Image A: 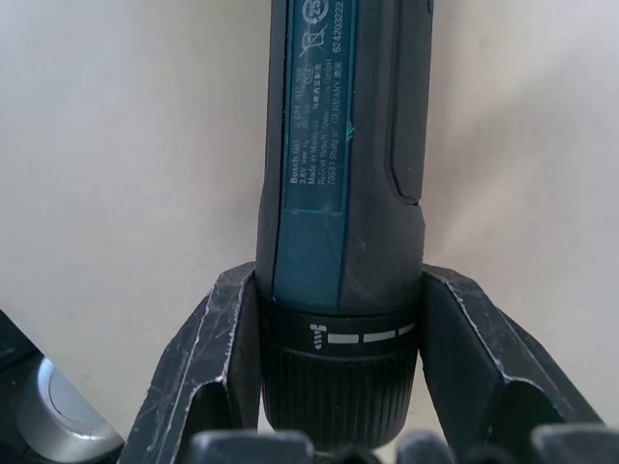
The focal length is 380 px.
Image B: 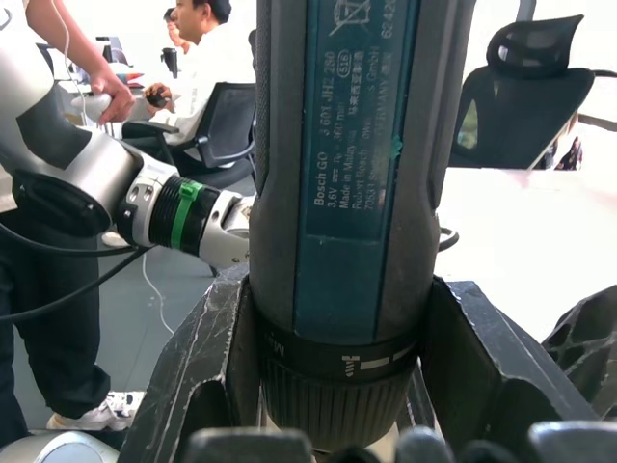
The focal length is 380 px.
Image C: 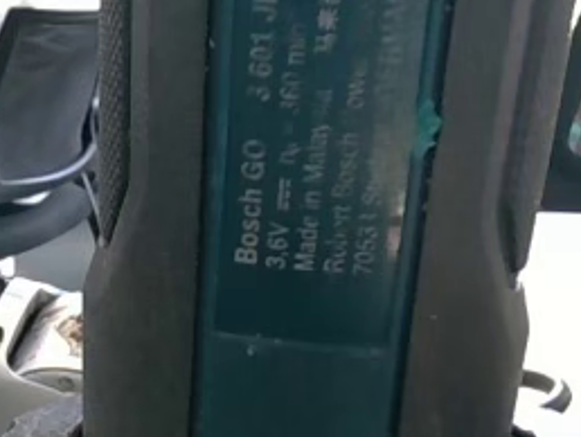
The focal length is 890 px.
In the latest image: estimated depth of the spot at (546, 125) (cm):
7
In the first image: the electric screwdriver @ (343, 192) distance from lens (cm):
7
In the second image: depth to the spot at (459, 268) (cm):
39
